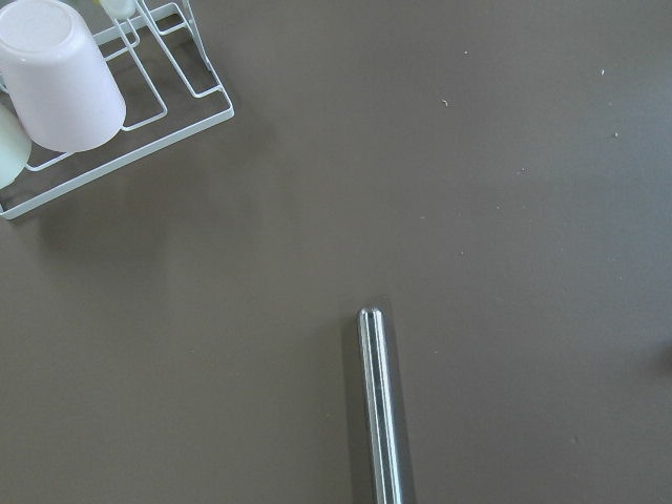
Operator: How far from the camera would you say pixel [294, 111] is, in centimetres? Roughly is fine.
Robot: 48 centimeters.
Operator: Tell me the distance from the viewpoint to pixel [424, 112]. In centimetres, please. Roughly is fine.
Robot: 49 centimeters.
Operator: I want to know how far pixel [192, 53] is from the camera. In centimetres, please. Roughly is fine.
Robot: 48 centimeters.
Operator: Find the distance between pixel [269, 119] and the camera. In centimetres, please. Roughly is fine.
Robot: 47 centimeters.
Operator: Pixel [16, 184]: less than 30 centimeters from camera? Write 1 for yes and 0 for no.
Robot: 0
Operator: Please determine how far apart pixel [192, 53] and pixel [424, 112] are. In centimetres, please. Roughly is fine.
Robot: 24 centimeters.
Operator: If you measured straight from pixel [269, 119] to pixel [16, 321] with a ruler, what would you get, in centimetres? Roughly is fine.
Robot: 29 centimeters.
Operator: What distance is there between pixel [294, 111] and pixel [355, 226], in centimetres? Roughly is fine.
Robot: 13 centimeters.
